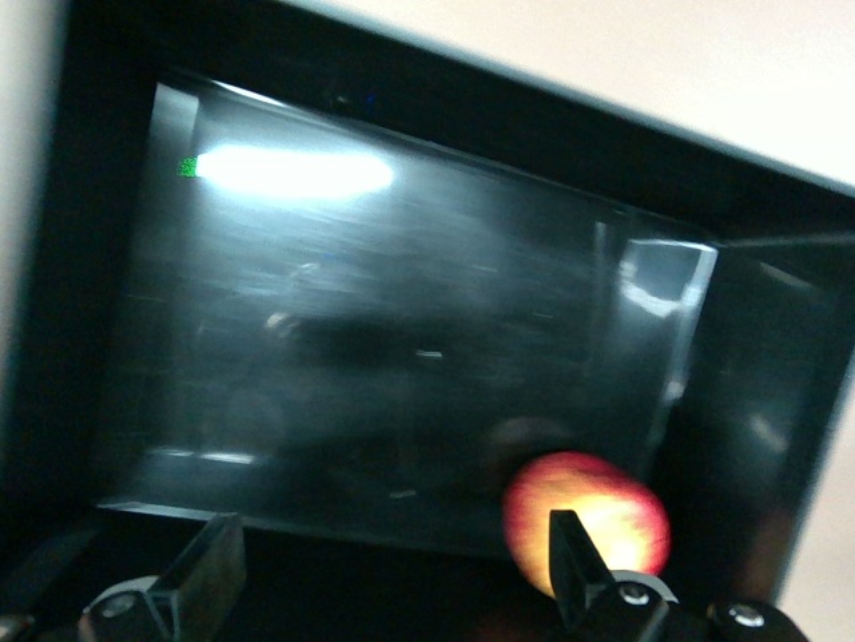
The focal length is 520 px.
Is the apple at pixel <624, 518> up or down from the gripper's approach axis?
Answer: down
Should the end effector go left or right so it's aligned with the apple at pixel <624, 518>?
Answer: right
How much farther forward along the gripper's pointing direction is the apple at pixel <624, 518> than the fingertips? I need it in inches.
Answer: 3.2
